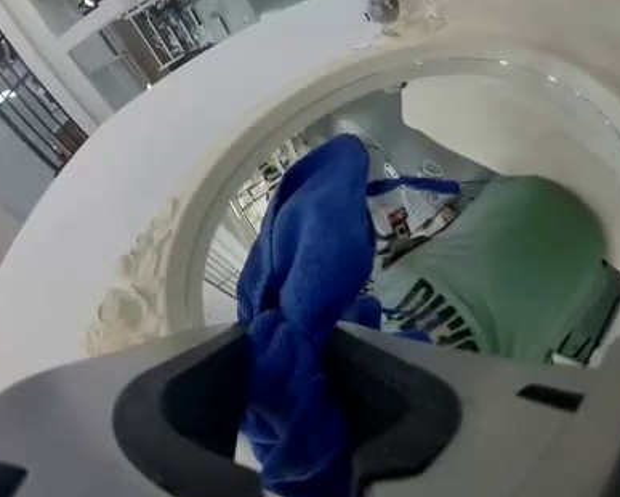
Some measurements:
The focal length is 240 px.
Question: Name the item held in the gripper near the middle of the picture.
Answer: A blue cloth

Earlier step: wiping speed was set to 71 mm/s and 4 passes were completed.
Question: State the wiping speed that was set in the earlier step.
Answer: The wiping speed was set to 71 mm/s.

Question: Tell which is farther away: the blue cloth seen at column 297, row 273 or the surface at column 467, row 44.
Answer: It's the surface at column 467, row 44.

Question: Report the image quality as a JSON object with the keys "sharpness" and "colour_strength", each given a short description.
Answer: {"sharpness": "somewhat soft", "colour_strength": "mostly muted"}

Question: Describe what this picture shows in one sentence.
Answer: A gripper holds a crumpled blue cloth in front of a round-edged mirror with a pale frame, which reflects a green shirt with dark lettering.

